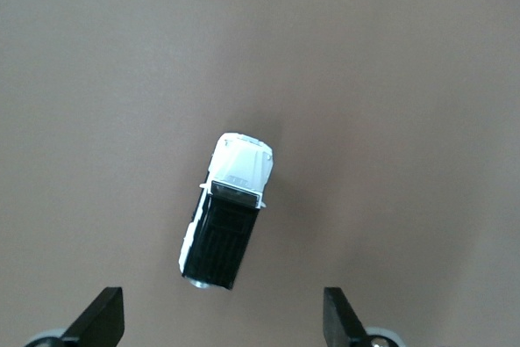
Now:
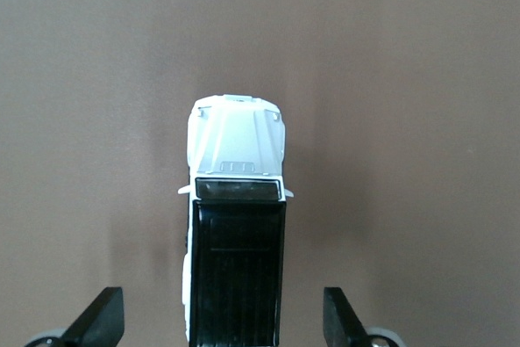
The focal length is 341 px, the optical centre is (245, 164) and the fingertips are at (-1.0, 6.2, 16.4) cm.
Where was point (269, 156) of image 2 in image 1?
[258, 180]
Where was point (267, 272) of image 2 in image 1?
[237, 245]
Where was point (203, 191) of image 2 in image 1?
[214, 190]
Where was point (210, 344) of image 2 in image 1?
[193, 276]
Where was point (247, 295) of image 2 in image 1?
[223, 255]
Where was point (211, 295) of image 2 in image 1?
[203, 249]
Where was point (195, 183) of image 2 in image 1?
[211, 183]
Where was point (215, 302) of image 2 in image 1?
[204, 253]
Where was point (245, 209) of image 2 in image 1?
[235, 207]
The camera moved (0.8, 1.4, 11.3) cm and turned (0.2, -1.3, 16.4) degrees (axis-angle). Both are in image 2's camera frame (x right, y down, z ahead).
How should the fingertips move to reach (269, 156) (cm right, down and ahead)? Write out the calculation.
Same point in image 1: (258, 180)
Lens distortion: small
Without the rotation = (258, 180) rotated by (-0.2, 1.3, -16.4) degrees = (270, 176)
Disparity in y = 176 − 156 = 20 px
Pixels from centre = 176 − 164 = 12 px
Depth = (focal length × move down − pixels from centre × move ahead) ÷ disparity = (341 × 1.4 − 12 × 11.3) ÷ 20 = (477.4 − 135.6) ÷ 20 = 341.8 ÷ 20 = 17.1 cm
Right of the camera = (x − centre x) × depth ÷ focal length = (269 − 245) × 17.1 ÷ 341 = 1.2 cm
Down from the camera = (y − centre y) × depth ÷ focal length = (156 − 164) × 17.1 ÷ 341 = -0.4 cm
From the fingertips = (right, down, depth) − fingertips = (1.2, -0.4, 17.1) − (-1.0, 6.2, 16.4) = (2.2, -6.6, 0.7) cm
Between the fingers? no
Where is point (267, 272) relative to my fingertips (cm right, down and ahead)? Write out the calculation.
Same point in image 1: (237, 245)
Lens distortion: small
Without the rotation = (237, 245) rotated by (-0.2, 1.3, -16.4) degrees = (268, 244)
Disparity in y = 244 − 272 = -28 px
Pixels from centre = 244 − 164 = 80 px
Depth = (focal length × move down − pixels from centre × move ahead) ÷ disparity = (341 × 1.4 − 80 × 11.3) ÷ (-28) = (477.4 − 904) ÷ (-28) = -426.6 ÷ (-28) = 15.2 cm
Right of the camera = (x − centre x) × depth ÷ focal length = (267 − 245) × 15.2 ÷ 341 = 1.0 cm
Down from the camera = (y − centre y) × depth ÷ focal length = (272 − 164) × 15.2 ÷ 341 = 4.8 cm
From the fingertips = (right, down, depth) − fingertips = (1.0, 4.8, 15.2) − (-1.0, 6.2, 16.4) = (2.0, -1.4, -1.2) cm
Between the fingers? maybe
